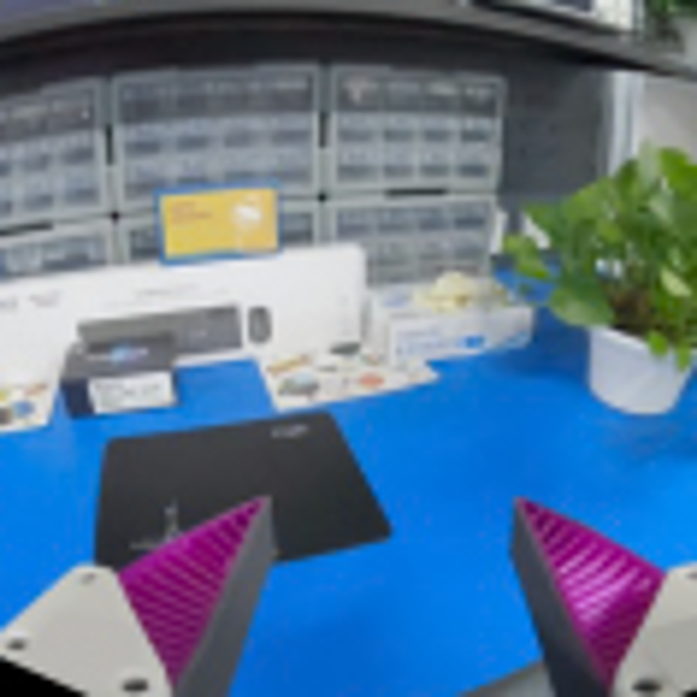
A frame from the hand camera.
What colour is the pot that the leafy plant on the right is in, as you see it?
White
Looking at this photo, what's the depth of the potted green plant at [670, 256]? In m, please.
0.449 meters
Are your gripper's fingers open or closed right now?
They are open, with a wide gap between them.
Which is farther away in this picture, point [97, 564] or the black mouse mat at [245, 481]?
the black mouse mat at [245, 481]
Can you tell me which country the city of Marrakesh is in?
Morocco
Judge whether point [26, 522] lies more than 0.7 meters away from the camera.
no
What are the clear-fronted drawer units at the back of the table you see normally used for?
They are normally used for storing and sorting small parts.
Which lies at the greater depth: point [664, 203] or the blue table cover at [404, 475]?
the blue table cover at [404, 475]
